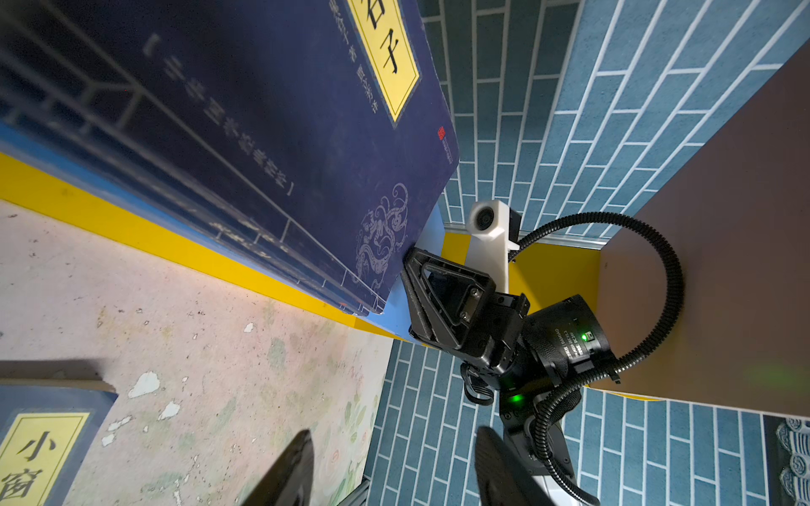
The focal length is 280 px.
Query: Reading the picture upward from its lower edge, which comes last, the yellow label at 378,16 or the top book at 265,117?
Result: The yellow label.
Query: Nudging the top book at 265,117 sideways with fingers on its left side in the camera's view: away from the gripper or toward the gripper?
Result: Toward the gripper.
